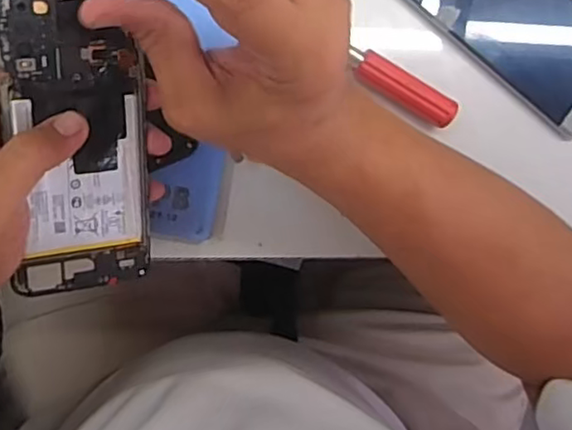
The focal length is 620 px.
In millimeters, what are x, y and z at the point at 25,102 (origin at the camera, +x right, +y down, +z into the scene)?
(-127, -55, 290)

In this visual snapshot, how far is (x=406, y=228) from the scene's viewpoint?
0.330 metres

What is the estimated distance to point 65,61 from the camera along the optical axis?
0.967ft

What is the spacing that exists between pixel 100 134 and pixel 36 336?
0.291m

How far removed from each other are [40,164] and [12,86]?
0.149 ft

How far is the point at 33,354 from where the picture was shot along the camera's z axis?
0.536m

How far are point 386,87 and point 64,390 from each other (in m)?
0.366

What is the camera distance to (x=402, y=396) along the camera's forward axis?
592 millimetres

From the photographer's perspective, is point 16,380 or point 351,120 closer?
point 351,120

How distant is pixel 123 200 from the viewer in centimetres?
32.8

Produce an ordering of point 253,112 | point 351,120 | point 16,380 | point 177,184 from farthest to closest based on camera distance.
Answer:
point 16,380 → point 177,184 → point 351,120 → point 253,112

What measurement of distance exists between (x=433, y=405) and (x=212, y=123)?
0.426 metres

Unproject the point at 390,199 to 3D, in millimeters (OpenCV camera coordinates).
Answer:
(51, -9, 315)

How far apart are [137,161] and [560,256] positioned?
234mm

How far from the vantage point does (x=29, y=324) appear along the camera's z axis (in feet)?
1.769

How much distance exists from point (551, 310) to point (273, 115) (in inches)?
7.80

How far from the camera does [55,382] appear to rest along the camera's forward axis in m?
0.531

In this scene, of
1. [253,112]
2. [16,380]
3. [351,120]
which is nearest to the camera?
[253,112]

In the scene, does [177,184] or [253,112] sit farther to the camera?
[177,184]

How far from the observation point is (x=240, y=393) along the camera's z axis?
1.411 ft

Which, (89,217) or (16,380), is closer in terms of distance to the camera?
(89,217)

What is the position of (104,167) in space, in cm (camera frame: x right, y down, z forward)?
(-9.5, -2.5, 31.8)

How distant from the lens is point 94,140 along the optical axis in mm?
311
